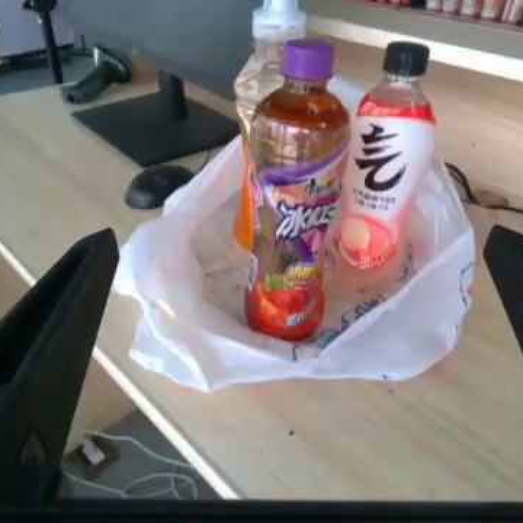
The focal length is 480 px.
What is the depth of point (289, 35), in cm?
34.0
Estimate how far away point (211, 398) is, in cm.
33.3
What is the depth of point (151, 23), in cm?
57.4
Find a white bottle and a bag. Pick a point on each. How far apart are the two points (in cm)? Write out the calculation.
White bottle: at (392, 124), depth: about 31.7 cm
Bag: at (382, 339), depth: about 34.1 cm
Offset across the image: about 14.5 cm
Depth offset = 34.1 - 31.7 = 2.4 cm
Distance = sqrt(offset across the image^2 + depth offset^2) = sqrt(14.5^2 + 2.4^2) = 14.7 cm
